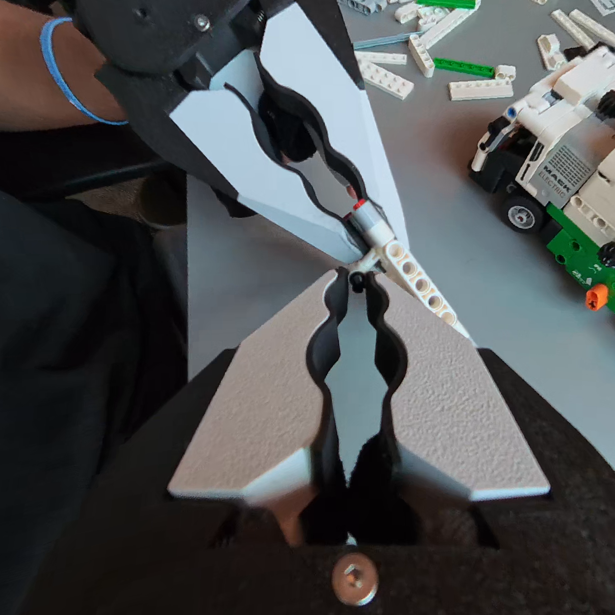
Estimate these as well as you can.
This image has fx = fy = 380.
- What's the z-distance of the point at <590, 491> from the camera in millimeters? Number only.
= 57
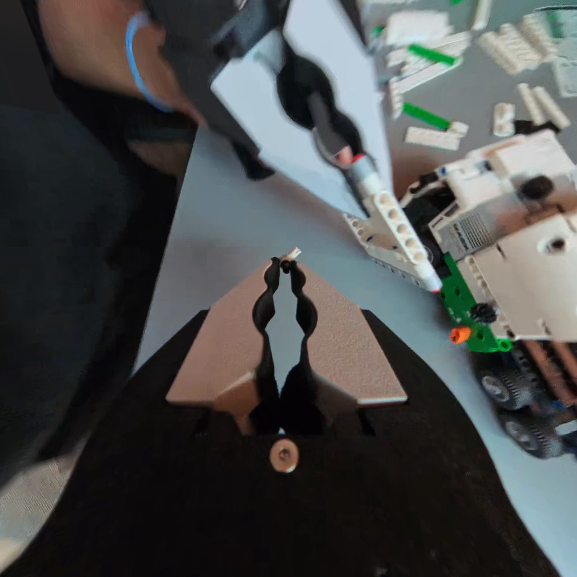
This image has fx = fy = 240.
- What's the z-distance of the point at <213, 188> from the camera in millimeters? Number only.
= 224
